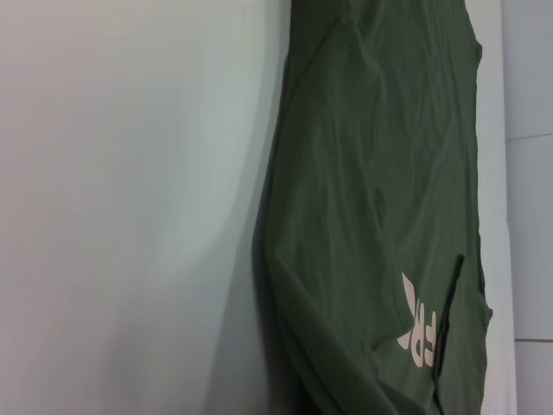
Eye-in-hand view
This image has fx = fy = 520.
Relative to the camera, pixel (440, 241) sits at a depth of 19in.
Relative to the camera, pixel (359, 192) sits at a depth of 11in.
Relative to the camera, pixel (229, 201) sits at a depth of 8in.
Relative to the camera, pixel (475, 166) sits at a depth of 26in.
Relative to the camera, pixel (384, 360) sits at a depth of 13in.
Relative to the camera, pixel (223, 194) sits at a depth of 8in.
